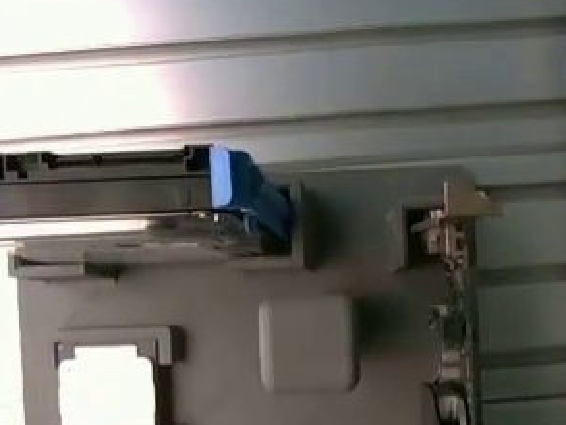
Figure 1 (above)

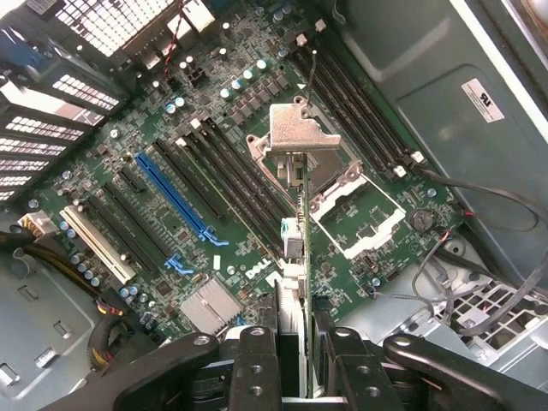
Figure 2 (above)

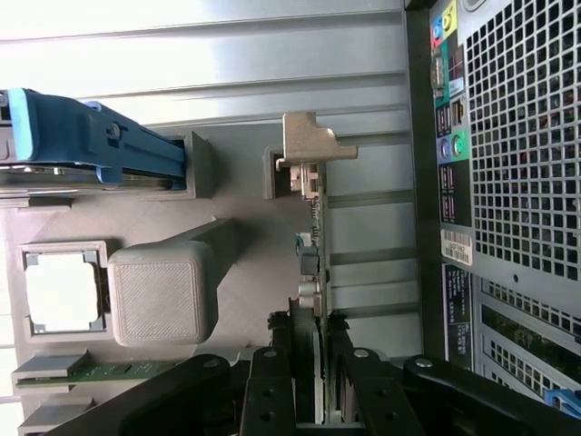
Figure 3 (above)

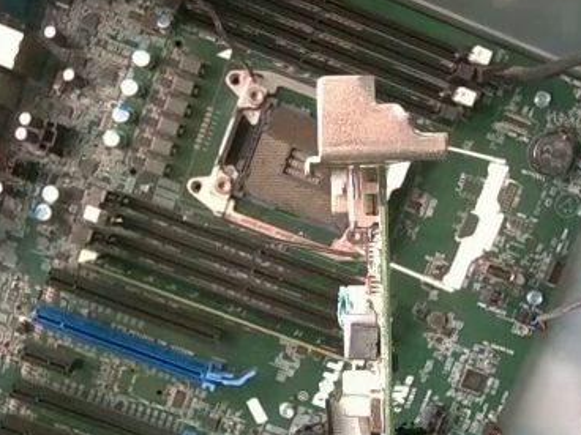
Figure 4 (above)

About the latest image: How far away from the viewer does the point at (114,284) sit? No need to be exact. 316 mm.
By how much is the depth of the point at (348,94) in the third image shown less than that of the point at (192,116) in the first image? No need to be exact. 148 mm.
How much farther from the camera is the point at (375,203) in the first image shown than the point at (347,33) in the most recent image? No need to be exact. 54 mm.
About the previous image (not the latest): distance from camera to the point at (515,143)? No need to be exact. 155 mm.
